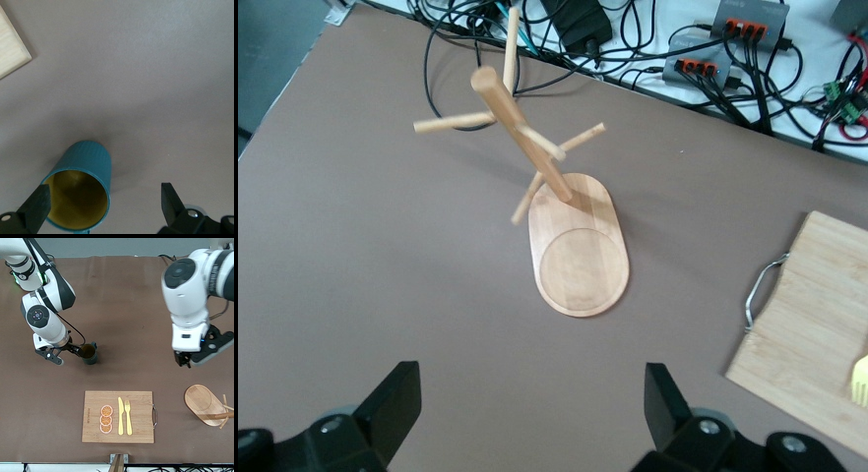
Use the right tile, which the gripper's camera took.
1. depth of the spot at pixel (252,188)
I'd estimate 781 millimeters.
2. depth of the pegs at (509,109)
I'd estimate 352 millimeters.
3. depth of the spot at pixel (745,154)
I'd estimate 536 millimeters.
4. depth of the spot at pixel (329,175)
I'd estimate 734 millimeters.
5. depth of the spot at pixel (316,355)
I'd estimate 641 millimeters.
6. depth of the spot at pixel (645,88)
I'd estimate 611 millimeters.
